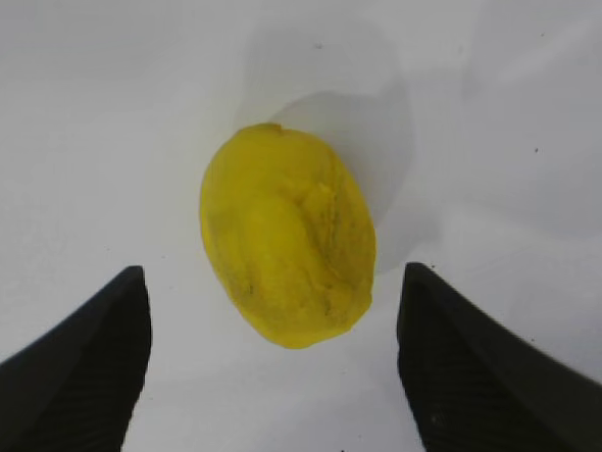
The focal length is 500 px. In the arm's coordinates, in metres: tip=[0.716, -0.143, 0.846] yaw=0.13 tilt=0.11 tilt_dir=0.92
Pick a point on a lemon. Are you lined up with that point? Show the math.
Lemon: pixel (288, 235)
Going straight down, the gripper lands at: (264, 253)
Error right in the image ≈ 0.007 m
Error up in the image ≈ 0.004 m
Image right, in the arm's axes = (cos(yaw), sin(yaw)) = (cos(0.13), sin(0.13)) = (0.992, 0.130)
Image up, in the arm's axes = (-sin(yaw), cos(yaw)) = (-0.130, 0.992)
Move = error right × image right + error up × image up = 0.007 × (0.992, 0.130) + 0.004 × (-0.130, 0.992) = (0.006, 0.005) m
New position = tip + move = (0.716, -0.143) + (0.006, 0.005) = (0.722, -0.138) m
Length of the move = √(0.006² + 0.005²) = 0.008 m
Lined up (within 0.02 m)? 0.008 < 0.02, so yes
